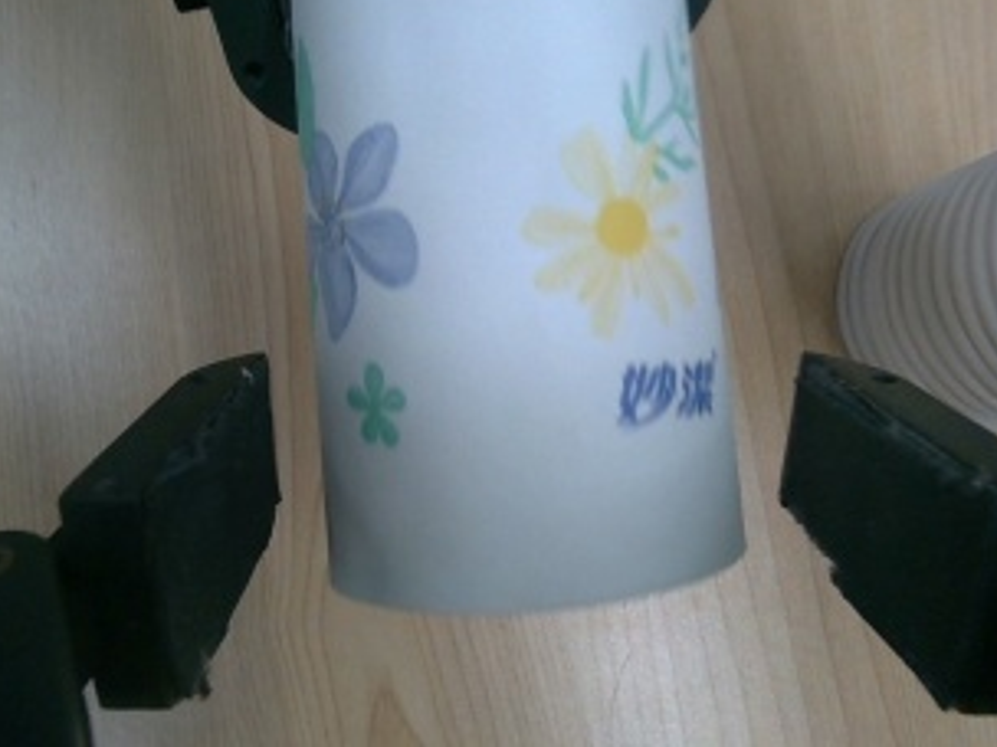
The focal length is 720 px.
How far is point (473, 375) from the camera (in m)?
0.075
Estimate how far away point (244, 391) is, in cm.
8.4
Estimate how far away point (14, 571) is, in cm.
6.1
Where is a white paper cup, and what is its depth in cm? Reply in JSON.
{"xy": [532, 483], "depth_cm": 7.5}
